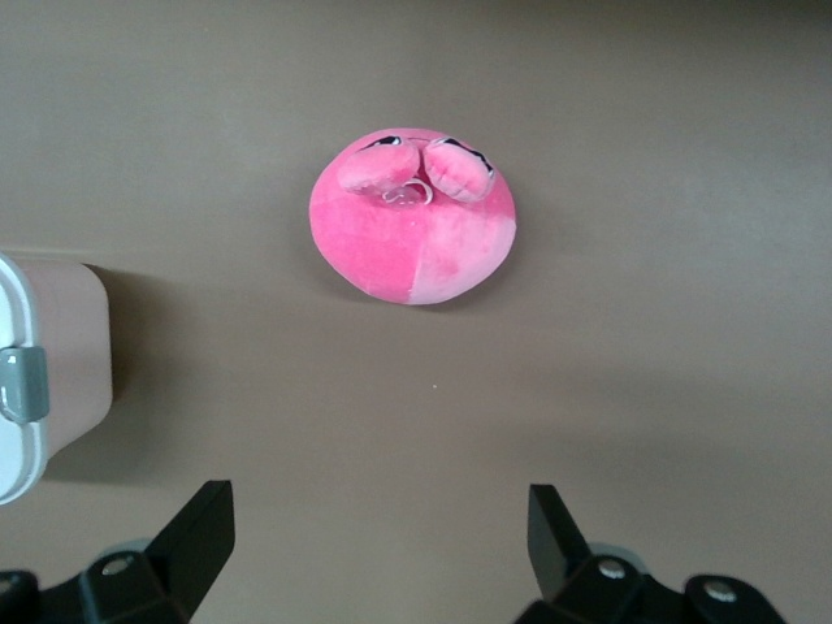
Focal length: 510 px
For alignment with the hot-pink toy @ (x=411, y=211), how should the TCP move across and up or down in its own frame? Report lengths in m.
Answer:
Aligning the claw with the hot-pink toy @ (x=411, y=211) in gripper coordinates takes 0.007 m right and 0.113 m up.
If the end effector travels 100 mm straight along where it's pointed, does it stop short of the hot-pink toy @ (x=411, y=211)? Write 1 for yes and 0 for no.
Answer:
1
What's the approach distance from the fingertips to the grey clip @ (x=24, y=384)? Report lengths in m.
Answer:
0.255 m or so.
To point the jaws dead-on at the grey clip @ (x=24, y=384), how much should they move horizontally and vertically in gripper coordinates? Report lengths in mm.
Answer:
The in-plane displacement from the gripper axis to the grey clip @ (x=24, y=384) amounts to 318 mm left and 28 mm down.
